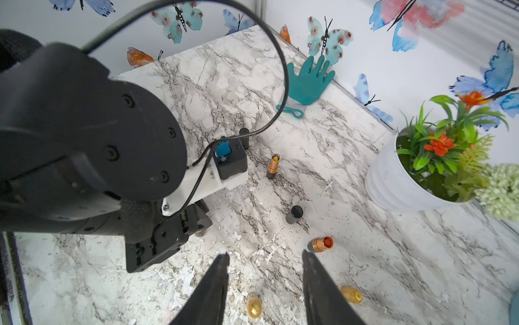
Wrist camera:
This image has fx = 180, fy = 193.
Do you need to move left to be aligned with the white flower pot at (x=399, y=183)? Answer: No
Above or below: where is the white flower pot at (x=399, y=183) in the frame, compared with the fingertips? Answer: Above
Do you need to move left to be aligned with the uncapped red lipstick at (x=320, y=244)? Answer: No
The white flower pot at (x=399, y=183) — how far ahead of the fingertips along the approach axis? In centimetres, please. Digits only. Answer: 17.0
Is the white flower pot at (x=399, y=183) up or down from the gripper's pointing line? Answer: down
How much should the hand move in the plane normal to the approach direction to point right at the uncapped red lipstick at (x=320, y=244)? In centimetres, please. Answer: right by 8.5 and down by 12.9
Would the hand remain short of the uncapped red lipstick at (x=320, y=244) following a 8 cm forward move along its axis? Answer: Yes
